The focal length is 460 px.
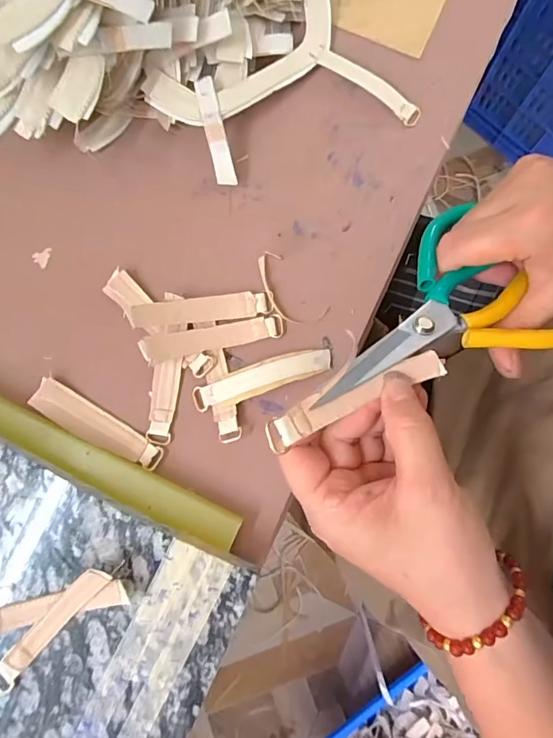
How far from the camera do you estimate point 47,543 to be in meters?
0.28

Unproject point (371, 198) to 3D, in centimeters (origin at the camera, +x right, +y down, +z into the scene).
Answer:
(7.0, -12.5, 33.2)

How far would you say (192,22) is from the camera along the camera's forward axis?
0.28 m

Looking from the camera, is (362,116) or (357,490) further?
(362,116)

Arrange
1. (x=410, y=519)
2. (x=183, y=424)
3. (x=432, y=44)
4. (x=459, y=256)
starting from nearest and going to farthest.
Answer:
(x=410, y=519)
(x=459, y=256)
(x=183, y=424)
(x=432, y=44)

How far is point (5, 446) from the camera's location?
285 millimetres

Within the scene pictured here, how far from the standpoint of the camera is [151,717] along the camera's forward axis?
0.26m

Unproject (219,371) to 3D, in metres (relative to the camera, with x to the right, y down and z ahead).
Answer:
(-0.040, 0.001, 0.316)

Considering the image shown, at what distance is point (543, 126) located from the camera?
937mm

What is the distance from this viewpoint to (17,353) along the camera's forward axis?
32.5cm

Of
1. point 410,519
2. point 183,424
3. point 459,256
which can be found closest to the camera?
point 410,519

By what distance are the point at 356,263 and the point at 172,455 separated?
18.7cm

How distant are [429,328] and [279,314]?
0.12 m

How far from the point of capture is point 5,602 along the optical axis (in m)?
0.27

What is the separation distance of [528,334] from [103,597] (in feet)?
0.90

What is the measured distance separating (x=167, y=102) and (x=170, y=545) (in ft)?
0.96

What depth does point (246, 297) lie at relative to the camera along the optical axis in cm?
31.9

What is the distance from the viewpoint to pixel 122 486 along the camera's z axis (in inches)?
11.59

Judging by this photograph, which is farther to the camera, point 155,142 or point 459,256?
point 155,142

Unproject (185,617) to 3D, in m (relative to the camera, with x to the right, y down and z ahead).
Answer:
(-0.052, 0.143, 0.268)

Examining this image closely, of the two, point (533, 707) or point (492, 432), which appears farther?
point (492, 432)

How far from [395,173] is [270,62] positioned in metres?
0.12

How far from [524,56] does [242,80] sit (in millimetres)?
836
